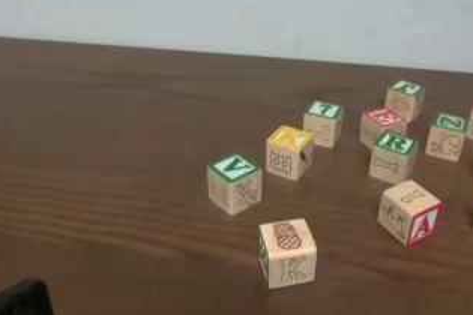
For my lab report, what is the width of the fish-picture cube near (412, 209)?
4.6cm.
What's the range from the camera to the fish-picture cube near (412, 209)?
32.9cm.
